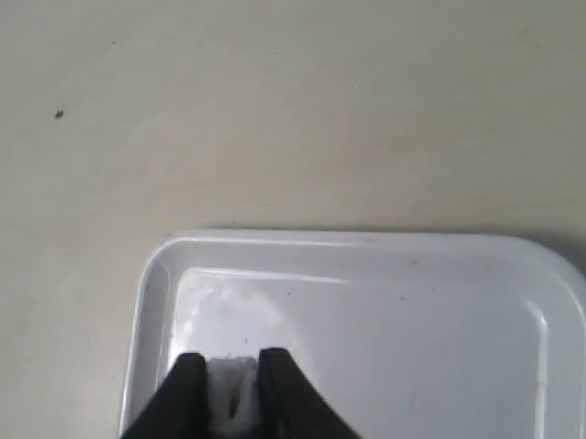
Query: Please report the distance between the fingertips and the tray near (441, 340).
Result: ~10.7 centimeters.
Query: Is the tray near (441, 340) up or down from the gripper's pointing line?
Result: Down.
